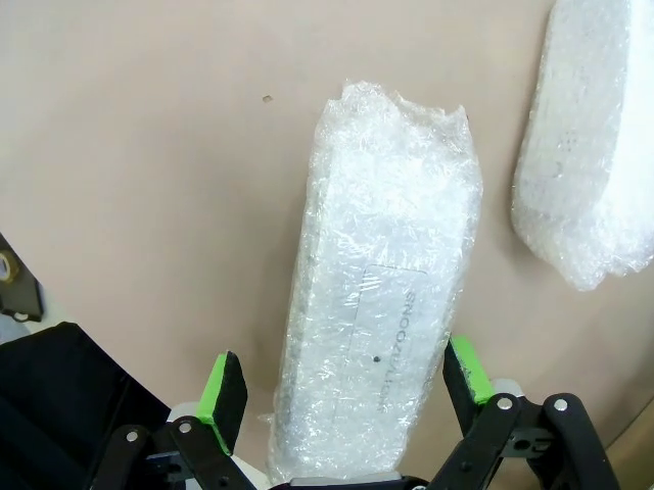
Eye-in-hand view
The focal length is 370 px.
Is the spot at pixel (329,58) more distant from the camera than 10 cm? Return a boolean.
true
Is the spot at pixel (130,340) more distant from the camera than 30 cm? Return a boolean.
false
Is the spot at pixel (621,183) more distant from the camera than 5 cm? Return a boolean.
true
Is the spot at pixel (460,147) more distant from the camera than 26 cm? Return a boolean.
false
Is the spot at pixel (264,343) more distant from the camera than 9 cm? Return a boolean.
true
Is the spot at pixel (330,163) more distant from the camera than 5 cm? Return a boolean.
true
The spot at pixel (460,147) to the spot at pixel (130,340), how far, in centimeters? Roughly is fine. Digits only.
20
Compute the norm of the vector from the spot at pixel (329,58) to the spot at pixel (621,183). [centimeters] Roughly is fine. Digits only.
14
